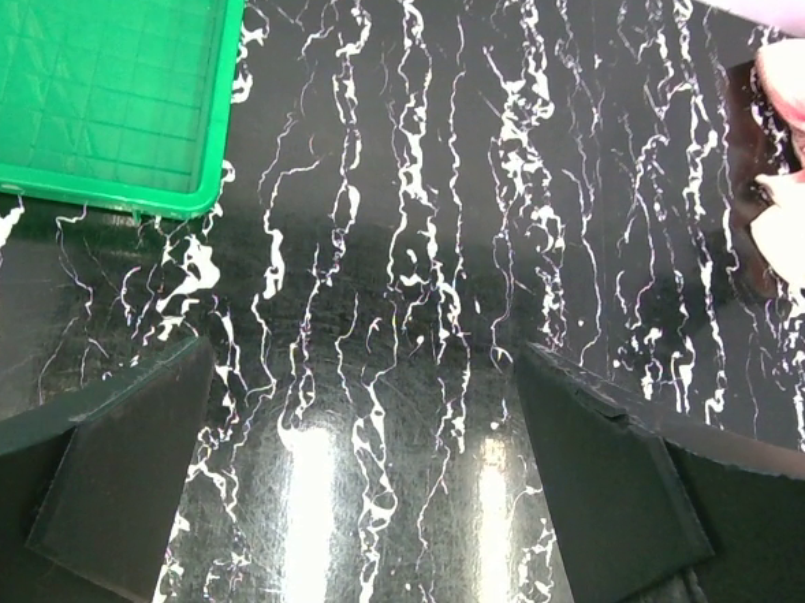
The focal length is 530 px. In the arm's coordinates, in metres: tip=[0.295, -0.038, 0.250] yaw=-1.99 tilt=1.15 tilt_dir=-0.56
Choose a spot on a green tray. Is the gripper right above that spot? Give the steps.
Green tray: pixel (67, 73)
Going straight down, the gripper lands at: (258, 395)
Offset right in the image ≈ -0.151 m
Offset up in the image ≈ 0.219 m
Image right, in the arm's axes = (cos(yaw), sin(yaw)) = (cos(-1.99), sin(-1.99)) = (-0.407, -0.913)
Image up, in the arm's axes = (-sin(yaw), cos(yaw)) = (0.913, -0.407)
Move = offset right · image right + offset up · image up = -0.151 · (-0.407, -0.913) + 0.219 · (0.913, -0.407) = (0.261, 0.049) m
Goal = tip + move = (0.295, -0.038) + (0.261, 0.049) = (0.556, 0.011) m
Length of the move = √(0.261² + 0.049²) = 0.266 m
Lined up (within 0.02 m)? 0.266 ≥ 0.02, so no
